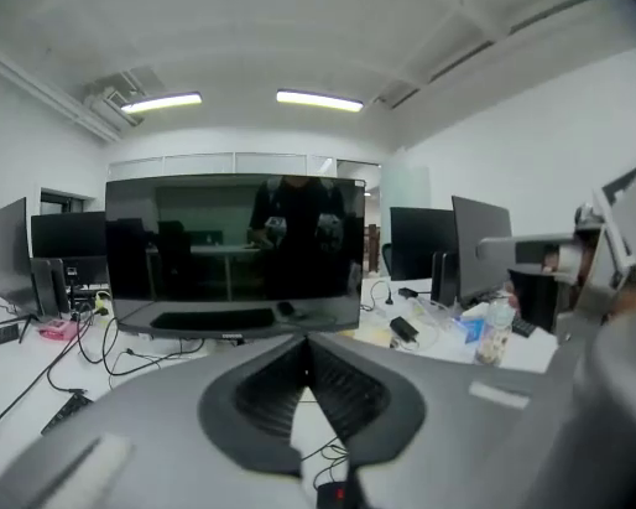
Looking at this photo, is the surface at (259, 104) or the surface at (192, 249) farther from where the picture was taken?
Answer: surface at (259, 104)
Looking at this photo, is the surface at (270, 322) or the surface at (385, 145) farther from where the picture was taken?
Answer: surface at (385, 145)
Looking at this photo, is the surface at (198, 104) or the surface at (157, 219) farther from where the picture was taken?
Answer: surface at (198, 104)
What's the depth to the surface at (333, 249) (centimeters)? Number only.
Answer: 40.6
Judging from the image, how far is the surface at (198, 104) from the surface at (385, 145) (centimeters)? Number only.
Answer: 327.4
